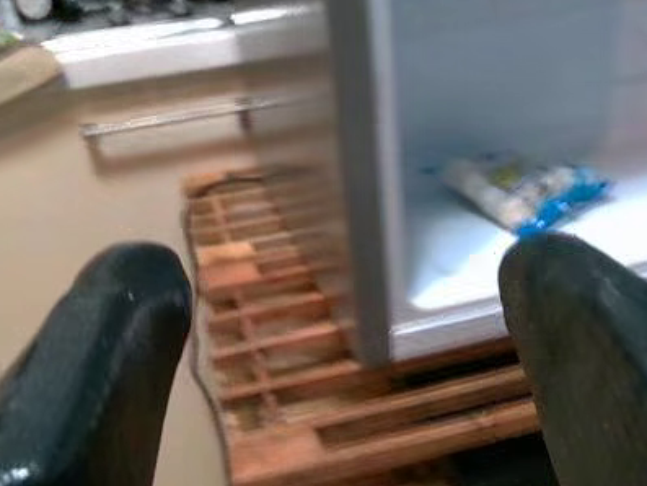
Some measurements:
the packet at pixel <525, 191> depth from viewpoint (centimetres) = 52
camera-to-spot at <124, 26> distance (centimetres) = 76
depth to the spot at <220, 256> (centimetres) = 60
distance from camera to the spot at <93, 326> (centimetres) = 7
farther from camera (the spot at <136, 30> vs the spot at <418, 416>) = spot at <136, 30>
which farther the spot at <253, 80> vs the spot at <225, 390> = spot at <253, 80>
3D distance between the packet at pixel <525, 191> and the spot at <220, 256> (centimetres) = 27
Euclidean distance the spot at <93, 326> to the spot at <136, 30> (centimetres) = 75
